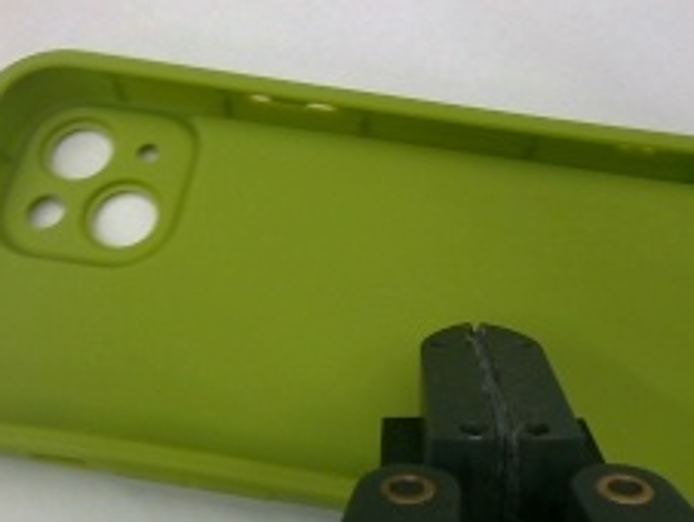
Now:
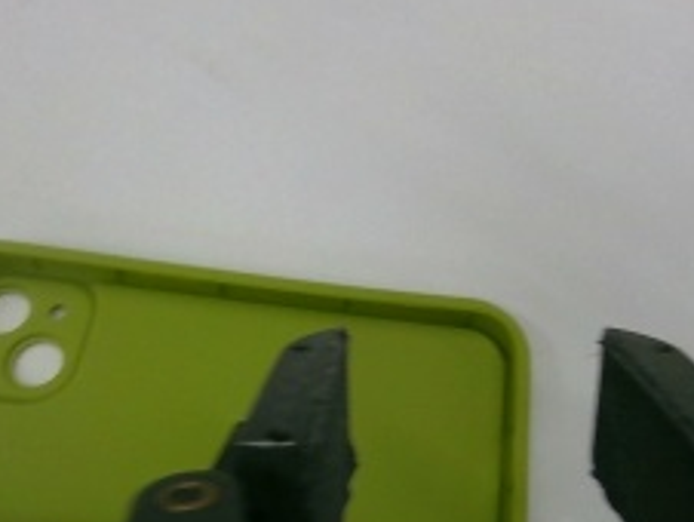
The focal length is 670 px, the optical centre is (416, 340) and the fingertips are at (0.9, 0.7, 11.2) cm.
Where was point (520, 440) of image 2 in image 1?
out of view
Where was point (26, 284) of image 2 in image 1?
[106, 117]
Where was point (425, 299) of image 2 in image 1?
[645, 141]
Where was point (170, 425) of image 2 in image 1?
[299, 302]
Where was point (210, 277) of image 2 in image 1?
[347, 106]
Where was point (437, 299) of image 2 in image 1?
[661, 138]
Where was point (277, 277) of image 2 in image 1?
[440, 110]
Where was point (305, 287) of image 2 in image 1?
[475, 119]
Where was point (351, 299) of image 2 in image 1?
[538, 140]
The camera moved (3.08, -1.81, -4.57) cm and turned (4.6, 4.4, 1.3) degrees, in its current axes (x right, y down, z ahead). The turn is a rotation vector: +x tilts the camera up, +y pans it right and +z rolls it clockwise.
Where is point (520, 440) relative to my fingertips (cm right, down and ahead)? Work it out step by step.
Same point in image 1: out of view, so can't triangulate
Estimated depth ≈ 16.8 cm
Right of the camera = (x - centre x) × depth / focal length = (520 - 416) × 16.8 / 670 = 2.6 cm
Down from the camera = (y - centre y) × depth / focal length = (440 - 340) × 16.8 / 670 = 2.5 cm
From the fingertips = (right, down, depth) - fingertips = (2.6, 2.5, 16.8) - (0.9, 0.7, 11.2) = (1.7, 1.8, 5.6) cm
Between the fingers? no
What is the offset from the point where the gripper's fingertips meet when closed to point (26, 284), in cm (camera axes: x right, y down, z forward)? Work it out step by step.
Same point in image 1: (106, 117)
Lens distortion: small
Without the rotation = (106, 117) rotated by (-4.6, -4.4, -1.3) degrees = (45, 176)
Parallax in y = 176 - 284 = -108 px
Pixels from centre = 176 - 340 = -164 px
Depth = (focal length × move down - pixels from centre × move ahead) / parallax = (670 × (-1.81) - (-164) × (-4.57)) / (-108) = (-1212.7 - 749.48) / (-108) = -1962.18 / (-108) = 18.2 cm
Right of the camera = (x - centre x) × depth / focal length = (26 - 416) × 18.2 / 670 = -10.6 cm
Down from the camera = (y - centre y) × depth / focal length = (284 - 340) × 18.2 / 670 = -1.5 cm
From the fingertips = (right, down, depth) - fingertips = (-10.6, -1.5, 18.2) - (0.9, 0.7, 11.2) = (-11.5, -2.2, 7.0) cm
Between the fingers? no
